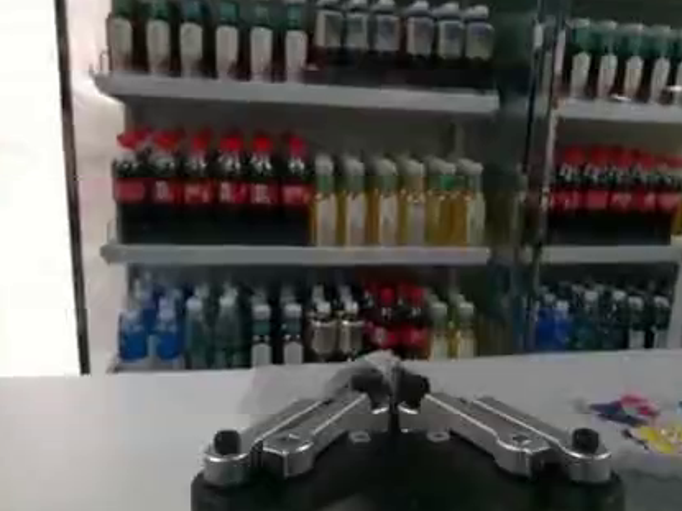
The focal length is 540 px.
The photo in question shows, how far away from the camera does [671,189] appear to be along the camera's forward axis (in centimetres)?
137.2

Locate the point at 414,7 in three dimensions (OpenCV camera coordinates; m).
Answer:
(0.170, -0.569, 1.229)

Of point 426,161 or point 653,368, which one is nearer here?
point 653,368

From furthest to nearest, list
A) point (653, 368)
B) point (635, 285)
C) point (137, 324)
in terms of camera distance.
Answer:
1. point (635, 285)
2. point (137, 324)
3. point (653, 368)

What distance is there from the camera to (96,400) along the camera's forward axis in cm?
42.4

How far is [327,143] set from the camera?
154.2cm

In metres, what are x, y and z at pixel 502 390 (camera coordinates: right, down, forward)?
(0.138, 0.115, 0.461)

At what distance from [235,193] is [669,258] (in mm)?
1083

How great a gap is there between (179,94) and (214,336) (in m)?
0.54

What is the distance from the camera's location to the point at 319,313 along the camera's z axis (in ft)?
4.24

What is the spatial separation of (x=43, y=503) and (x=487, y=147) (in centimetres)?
122.4

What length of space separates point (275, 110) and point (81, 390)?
1.16m

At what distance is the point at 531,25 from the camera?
3.635ft

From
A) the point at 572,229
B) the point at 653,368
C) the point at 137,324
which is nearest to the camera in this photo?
the point at 653,368

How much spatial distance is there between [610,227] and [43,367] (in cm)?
183.6

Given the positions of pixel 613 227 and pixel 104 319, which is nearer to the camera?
pixel 104 319

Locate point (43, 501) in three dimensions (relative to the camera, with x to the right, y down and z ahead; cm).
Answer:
(-16.9, 14.0, 31.2)

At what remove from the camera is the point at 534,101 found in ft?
3.68

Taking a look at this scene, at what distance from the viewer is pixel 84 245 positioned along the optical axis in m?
1.11

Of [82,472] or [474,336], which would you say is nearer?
[82,472]

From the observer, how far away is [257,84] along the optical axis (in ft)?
3.80

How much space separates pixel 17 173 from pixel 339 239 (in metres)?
1.12

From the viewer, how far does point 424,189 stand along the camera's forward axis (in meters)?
1.28
